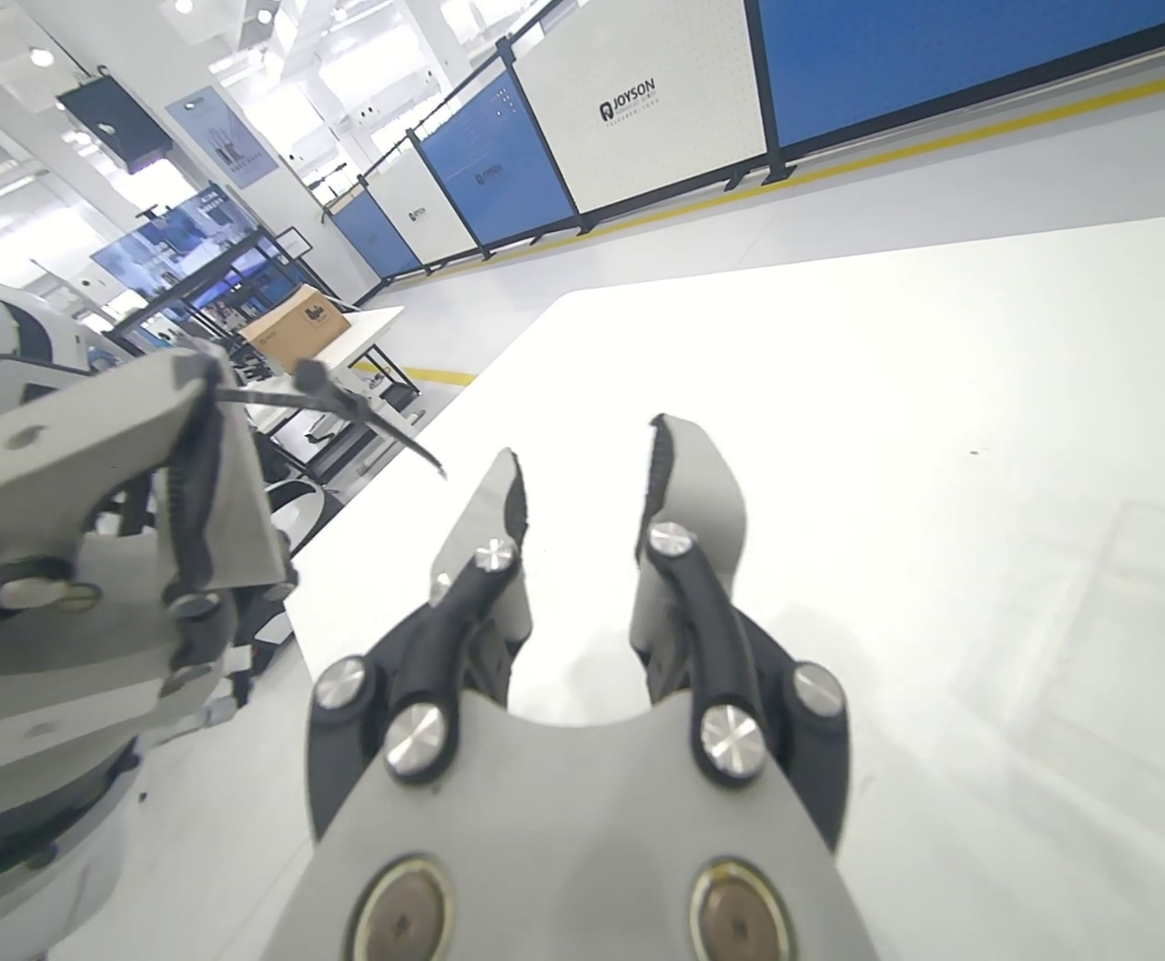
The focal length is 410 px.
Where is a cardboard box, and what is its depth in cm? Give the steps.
Location: (293, 331)
Endpoints: (263, 353), (331, 302)
Size in the image = sqrt((331 - 263)**2 + (353 - 302)**2) = 85 px
Real size ~ 30.0 cm
Depth = focal length * real size / size in the image = 410 * 30.0 / 85 = 144.7 cm
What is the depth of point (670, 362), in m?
0.406
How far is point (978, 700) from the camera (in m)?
0.165
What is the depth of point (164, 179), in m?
3.264
